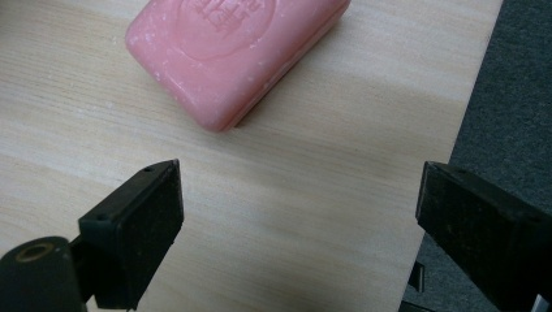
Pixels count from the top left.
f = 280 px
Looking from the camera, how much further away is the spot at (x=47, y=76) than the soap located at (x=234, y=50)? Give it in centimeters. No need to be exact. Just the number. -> 4
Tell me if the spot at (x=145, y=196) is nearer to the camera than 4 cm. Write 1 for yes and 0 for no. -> 0
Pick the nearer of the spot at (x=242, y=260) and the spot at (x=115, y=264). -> spot at (x=115, y=264)
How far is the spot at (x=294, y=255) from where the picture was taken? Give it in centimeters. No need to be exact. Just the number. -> 14
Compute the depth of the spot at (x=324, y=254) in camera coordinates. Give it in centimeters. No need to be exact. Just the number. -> 14
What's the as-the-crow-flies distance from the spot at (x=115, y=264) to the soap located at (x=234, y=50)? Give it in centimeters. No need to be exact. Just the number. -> 8
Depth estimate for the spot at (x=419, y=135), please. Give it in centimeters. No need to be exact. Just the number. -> 13
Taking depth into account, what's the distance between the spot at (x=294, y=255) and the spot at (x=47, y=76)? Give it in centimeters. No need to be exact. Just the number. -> 15
